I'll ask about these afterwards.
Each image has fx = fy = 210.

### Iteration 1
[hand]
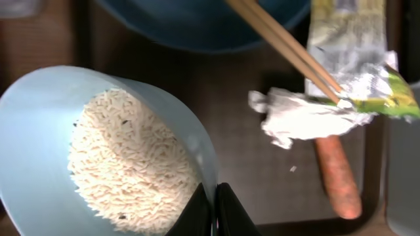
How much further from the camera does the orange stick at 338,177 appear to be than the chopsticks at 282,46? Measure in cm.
5.2 centimeters
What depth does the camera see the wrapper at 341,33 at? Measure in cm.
16.3 centimeters

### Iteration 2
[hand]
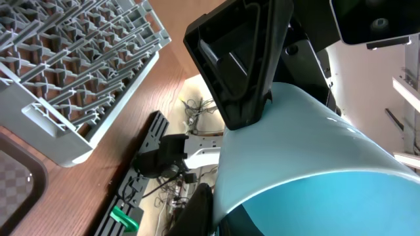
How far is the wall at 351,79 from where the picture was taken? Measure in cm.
354.9 centimeters
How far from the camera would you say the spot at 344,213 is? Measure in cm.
9.7 centimeters
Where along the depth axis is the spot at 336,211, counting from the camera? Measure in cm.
10.0 centimeters
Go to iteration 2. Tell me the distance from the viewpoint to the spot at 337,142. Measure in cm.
6.3 centimeters
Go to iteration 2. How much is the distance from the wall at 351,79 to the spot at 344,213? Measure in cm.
420.0 centimeters

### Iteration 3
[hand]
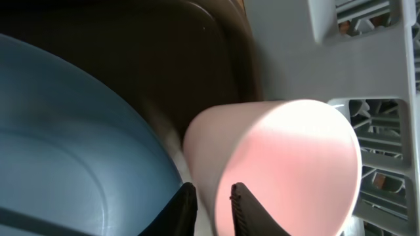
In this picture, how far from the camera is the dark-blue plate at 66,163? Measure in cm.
12.4 centimeters

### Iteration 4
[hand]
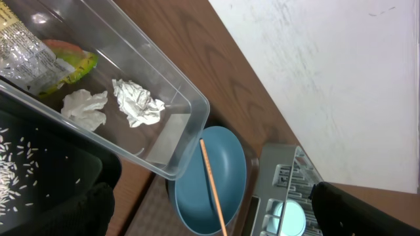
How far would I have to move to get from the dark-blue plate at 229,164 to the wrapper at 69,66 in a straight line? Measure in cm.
36.5 centimeters
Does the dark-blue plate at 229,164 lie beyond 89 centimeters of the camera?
nope
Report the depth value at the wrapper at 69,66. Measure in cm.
25.0 centimeters

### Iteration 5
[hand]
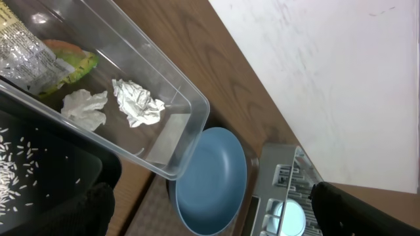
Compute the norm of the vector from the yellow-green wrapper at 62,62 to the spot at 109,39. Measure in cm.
6.4 centimeters
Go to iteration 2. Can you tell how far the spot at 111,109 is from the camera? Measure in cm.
50.7 centimeters

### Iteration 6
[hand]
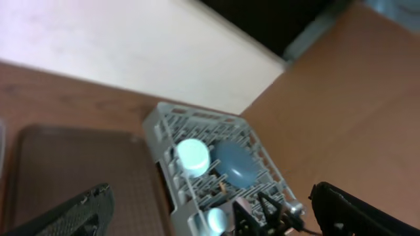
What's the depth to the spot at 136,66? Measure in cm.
72.0 centimeters
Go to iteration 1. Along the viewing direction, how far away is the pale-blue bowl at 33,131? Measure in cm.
11.5 centimeters
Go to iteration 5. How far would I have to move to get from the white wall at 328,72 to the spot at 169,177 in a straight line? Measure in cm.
48.5 centimeters
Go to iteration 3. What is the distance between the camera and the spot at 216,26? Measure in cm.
15.8 centimeters
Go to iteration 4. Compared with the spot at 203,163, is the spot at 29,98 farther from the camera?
nope
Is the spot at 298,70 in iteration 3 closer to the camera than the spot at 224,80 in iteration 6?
yep
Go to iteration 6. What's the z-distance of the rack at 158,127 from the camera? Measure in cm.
63.9 centimeters
